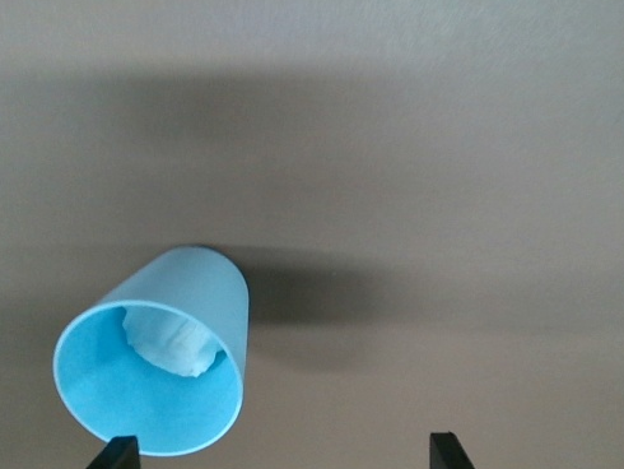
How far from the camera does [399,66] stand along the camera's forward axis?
0.23m

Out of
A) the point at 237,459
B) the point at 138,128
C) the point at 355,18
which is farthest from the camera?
the point at 237,459

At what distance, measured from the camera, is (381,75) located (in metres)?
0.23

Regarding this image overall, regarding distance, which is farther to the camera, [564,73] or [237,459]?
[237,459]

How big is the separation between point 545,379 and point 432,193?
135 mm

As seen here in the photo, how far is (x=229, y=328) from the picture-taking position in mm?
204

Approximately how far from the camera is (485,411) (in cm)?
29.0

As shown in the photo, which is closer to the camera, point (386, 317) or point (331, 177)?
point (331, 177)

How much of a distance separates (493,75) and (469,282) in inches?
4.08

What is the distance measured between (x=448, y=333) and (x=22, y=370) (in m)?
0.25

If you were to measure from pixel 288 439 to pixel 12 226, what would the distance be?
7.88 inches

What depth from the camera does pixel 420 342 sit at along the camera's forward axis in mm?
275

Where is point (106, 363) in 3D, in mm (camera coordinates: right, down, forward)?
(-99, 62, 234)

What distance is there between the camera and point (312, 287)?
0.27 meters

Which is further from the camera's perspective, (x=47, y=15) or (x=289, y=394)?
(x=289, y=394)

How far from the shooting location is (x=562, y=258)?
25.4 centimetres

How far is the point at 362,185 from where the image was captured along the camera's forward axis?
0.24 metres

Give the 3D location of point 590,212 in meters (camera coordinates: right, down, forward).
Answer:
(0.139, -0.011, 0.244)

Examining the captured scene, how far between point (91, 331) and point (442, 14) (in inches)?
8.35

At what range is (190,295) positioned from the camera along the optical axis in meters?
0.20

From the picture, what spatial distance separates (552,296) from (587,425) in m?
0.10

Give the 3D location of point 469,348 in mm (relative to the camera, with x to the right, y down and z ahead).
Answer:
(89, 65, 275)

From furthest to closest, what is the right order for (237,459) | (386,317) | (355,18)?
(237,459), (386,317), (355,18)
